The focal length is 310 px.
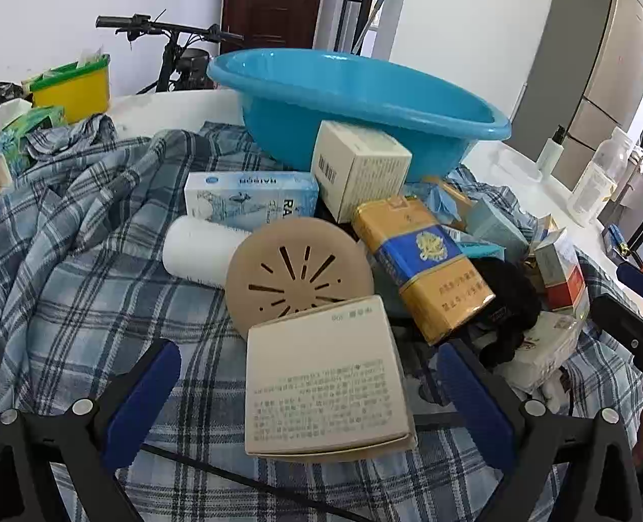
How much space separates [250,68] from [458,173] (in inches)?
12.27

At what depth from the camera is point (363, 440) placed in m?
0.087

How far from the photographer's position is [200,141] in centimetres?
26.3

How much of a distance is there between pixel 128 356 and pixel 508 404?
0.612 ft

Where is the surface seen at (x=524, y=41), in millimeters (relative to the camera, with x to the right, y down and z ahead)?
(1222, -1273, 1182)

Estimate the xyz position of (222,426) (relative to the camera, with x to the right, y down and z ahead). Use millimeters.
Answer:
(-51, 88, 140)

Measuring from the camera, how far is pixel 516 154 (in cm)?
53.6

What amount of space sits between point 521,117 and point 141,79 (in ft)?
7.270

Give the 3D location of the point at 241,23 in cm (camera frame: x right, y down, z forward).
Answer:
(-97.4, -297.8, 295.8)

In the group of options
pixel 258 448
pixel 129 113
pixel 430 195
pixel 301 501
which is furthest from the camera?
pixel 129 113

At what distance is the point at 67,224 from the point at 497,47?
199.7cm

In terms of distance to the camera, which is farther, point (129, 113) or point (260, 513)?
point (129, 113)

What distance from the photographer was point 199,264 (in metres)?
0.174

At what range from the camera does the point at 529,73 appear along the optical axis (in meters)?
1.337

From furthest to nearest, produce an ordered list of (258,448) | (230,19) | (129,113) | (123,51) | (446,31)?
1. (230,19)
2. (446,31)
3. (123,51)
4. (129,113)
5. (258,448)

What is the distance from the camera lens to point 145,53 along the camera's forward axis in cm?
114.6

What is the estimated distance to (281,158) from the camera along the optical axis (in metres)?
0.286

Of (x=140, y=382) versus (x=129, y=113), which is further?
(x=129, y=113)

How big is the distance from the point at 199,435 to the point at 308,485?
62mm

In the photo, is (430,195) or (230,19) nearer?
(430,195)

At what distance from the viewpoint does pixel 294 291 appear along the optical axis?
0.539ft

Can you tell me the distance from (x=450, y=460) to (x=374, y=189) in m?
0.172

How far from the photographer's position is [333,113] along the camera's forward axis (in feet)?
0.670
